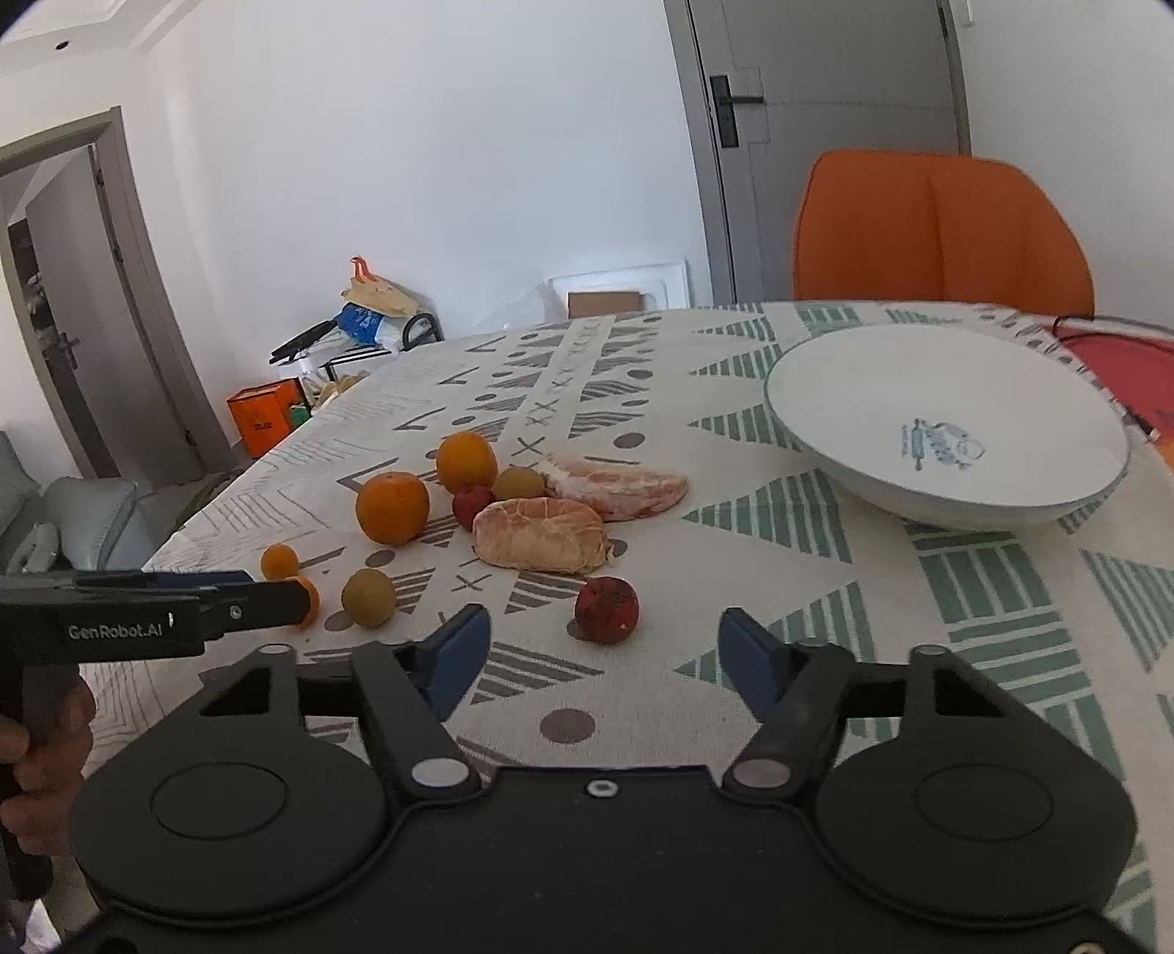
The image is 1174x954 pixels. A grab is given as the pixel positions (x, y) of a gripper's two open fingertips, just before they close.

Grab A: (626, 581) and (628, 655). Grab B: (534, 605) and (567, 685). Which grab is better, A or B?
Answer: A

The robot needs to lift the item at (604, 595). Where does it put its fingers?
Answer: [[552, 633], [664, 604]]

